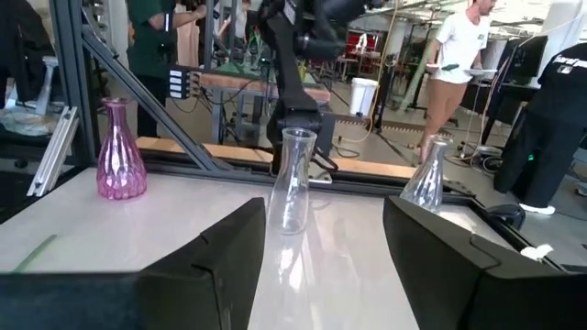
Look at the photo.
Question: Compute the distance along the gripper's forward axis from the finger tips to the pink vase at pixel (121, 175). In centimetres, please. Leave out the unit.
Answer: 31.0

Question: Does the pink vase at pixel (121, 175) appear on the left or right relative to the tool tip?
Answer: left

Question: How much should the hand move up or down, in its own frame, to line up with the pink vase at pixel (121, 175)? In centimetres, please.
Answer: down 11.7

